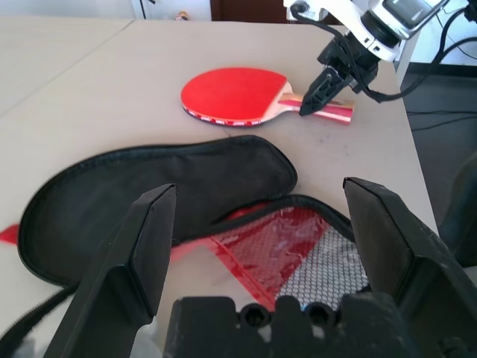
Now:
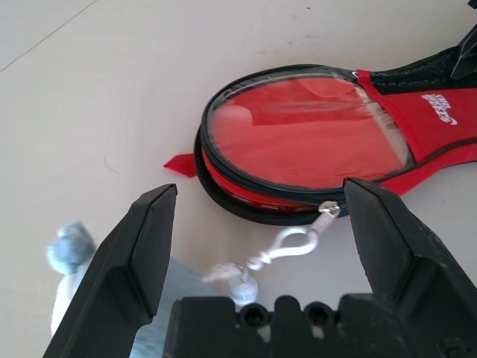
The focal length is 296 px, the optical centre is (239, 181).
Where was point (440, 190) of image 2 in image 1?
hidden
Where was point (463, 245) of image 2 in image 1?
hidden
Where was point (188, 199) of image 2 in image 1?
hidden
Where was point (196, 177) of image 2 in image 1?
hidden
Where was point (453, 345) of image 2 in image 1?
on the gripper
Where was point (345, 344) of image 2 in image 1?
on the gripper
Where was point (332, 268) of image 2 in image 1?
hidden
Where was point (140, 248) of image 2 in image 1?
on the gripper
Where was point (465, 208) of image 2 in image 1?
hidden
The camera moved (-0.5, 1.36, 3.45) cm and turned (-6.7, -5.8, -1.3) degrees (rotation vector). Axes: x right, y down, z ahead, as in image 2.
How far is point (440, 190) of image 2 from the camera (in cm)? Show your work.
Match in image 1: hidden, so can't triangulate
Depth by eye ≈ 23.8 cm
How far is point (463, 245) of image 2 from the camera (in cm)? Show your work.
Match in image 1: hidden, so can't triangulate
Depth by eye ≈ 20.8 cm
